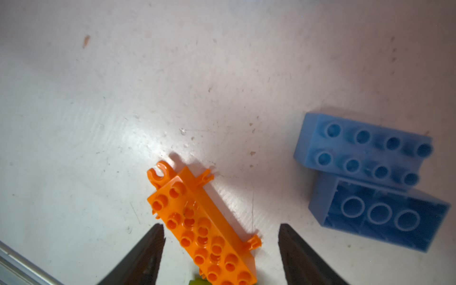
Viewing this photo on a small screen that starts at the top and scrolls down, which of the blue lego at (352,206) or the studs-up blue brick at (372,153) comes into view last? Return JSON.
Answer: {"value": "the blue lego"}
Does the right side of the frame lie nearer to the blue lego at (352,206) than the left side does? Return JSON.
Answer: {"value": "yes"}
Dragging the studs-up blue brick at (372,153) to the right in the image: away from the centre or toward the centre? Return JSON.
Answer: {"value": "away from the centre"}
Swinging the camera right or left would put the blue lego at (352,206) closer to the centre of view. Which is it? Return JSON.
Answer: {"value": "right"}
